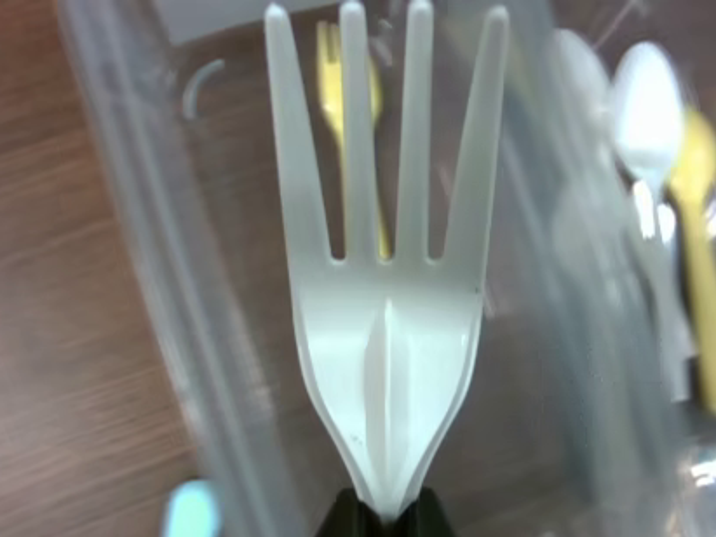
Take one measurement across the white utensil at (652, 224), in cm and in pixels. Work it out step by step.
Real span ≈ 14.1 cm
Edge pixels: (645, 42), (657, 338)
Apparent span = √((657 − 645)² + (338 − 42)²) = 296 px
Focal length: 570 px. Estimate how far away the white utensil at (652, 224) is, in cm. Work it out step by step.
Depth = focal length × real span ÷ apparent span = 570 × 14.1 ÷ 296 = 27.2 cm
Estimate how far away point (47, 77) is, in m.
0.25
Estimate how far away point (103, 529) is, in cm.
24.4
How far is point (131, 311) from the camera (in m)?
0.25
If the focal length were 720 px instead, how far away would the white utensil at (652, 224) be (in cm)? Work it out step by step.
Depth = focal length × real span ÷ apparent span = 720 × 14.1 ÷ 296 = 34.3 cm
